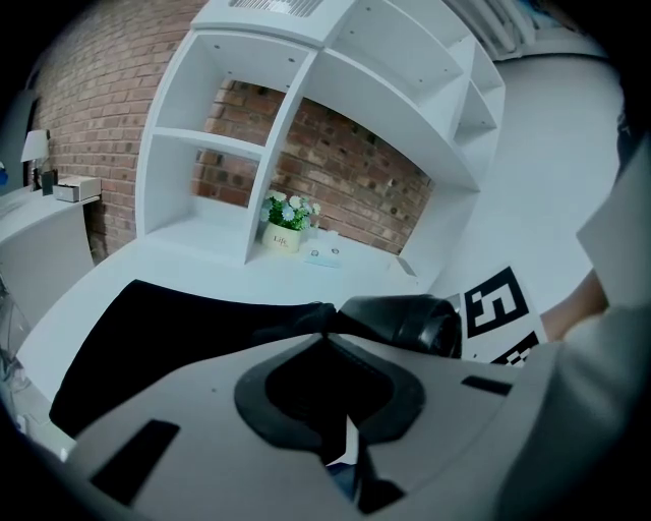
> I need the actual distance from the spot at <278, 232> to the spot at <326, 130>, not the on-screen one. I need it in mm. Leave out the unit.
436
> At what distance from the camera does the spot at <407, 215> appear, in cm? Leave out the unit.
75
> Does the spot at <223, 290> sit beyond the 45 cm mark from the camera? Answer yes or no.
no
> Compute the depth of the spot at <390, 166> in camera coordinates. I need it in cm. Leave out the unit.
61
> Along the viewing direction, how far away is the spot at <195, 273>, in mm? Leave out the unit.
252
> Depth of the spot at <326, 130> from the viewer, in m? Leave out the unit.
0.48
